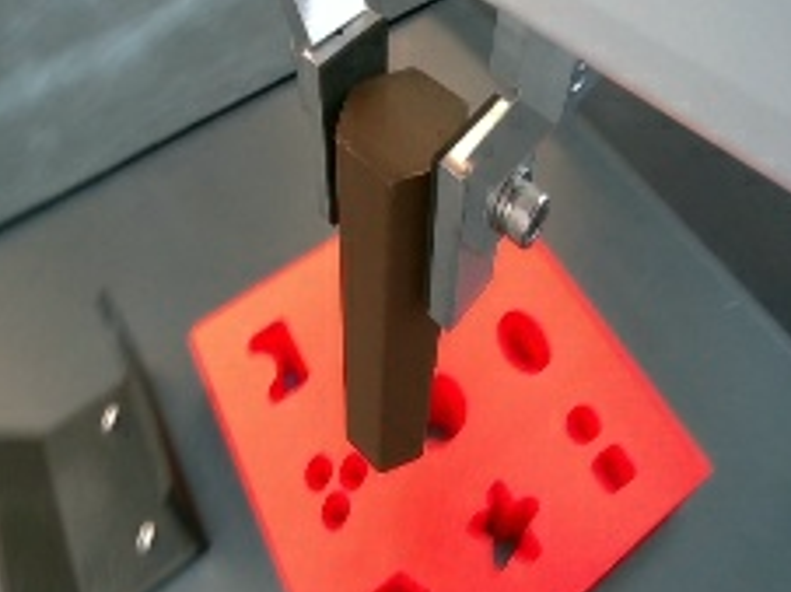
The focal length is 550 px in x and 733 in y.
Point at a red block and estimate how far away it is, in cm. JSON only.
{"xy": [551, 453], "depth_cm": 31.3}
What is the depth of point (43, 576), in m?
0.318
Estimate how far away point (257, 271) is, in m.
0.435
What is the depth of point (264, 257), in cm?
44.0
